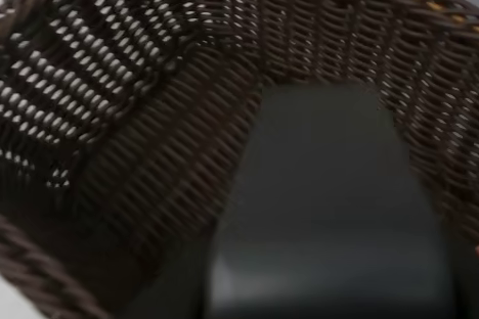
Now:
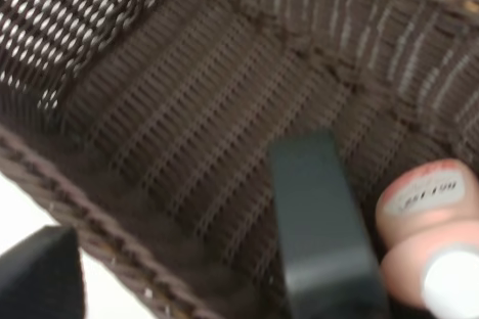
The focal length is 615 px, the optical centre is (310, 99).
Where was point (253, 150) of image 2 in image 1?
hidden
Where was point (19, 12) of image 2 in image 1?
[28, 84]
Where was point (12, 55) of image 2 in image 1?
[20, 132]
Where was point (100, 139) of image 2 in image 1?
[116, 219]
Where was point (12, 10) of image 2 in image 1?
[21, 83]
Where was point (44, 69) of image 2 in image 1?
[54, 145]
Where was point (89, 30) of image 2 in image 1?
[104, 100]
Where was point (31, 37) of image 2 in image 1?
[40, 111]
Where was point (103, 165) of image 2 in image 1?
[119, 249]
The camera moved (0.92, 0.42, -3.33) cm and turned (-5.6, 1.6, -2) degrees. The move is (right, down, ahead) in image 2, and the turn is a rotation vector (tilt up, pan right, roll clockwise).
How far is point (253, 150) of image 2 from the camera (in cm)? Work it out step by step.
Same point in image 1: hidden, so can't triangulate
Depth by eye ≈ 34.6 cm
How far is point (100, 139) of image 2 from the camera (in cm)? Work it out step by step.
Same point in image 1: (116, 219)
Lens distortion: small
With the camera's turn undone = (116, 219) rotated by (5.6, -1.6, 2) degrees = (97, 151)
Parallax in y = 151 − 139 = 12 px
Pixels from centre = 151 − 99 = 52 px
Depth = (focal length × move down − pixels from centre × move ahead) ÷ parallax = (615 × 0.42 − 52 × (-3.33)) ÷ 12 = (258.3 − (-173.16)) ÷ 12 = 431.46 ÷ 12 = 36.0 cm
